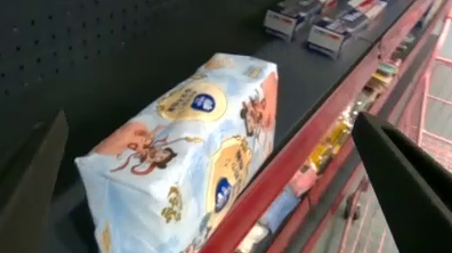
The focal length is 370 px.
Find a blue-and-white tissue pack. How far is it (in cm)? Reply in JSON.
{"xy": [168, 172], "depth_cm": 24.2}
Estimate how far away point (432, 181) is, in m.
0.096
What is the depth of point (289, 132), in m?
0.463
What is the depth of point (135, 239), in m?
0.252
